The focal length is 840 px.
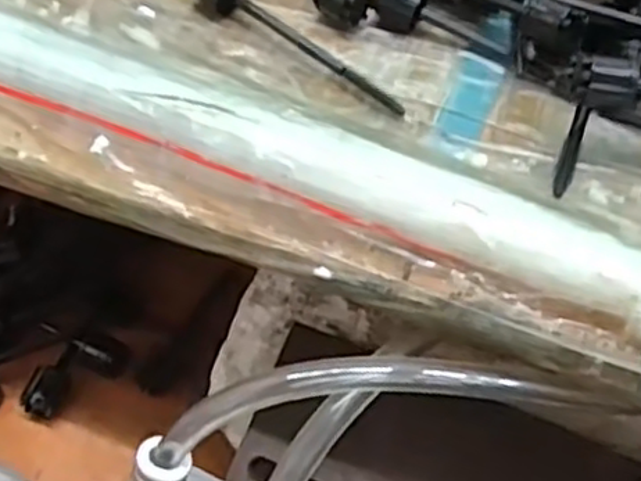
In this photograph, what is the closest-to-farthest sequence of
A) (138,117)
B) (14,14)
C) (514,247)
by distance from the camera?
(514,247) < (138,117) < (14,14)

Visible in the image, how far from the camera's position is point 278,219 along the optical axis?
232 millimetres

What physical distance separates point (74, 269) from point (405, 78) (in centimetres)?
18.3

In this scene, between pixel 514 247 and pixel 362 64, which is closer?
pixel 514 247

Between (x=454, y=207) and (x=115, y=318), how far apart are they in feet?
0.642

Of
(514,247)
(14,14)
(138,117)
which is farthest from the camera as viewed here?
(14,14)

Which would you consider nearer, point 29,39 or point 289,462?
point 289,462

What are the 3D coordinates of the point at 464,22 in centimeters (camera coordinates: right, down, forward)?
(4.9, -7.4, 28.1)

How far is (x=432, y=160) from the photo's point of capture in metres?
0.233

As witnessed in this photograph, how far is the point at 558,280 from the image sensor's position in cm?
21.1

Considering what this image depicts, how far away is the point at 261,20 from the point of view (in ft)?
0.922

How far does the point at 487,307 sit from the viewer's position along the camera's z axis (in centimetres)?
21.8

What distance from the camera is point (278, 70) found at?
0.880 ft

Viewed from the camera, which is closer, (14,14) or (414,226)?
(414,226)

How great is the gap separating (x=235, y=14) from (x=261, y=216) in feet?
0.287

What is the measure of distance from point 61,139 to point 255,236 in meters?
0.066

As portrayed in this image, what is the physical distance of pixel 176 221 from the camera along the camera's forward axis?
0.780 ft

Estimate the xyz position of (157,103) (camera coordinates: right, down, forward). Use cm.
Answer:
(-4.6, -3.9, 23.8)

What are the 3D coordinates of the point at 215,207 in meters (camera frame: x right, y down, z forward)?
(-0.029, -0.010, 0.236)

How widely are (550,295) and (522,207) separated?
2.3cm

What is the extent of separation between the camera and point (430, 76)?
26.8 centimetres

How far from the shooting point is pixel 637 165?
0.252 m
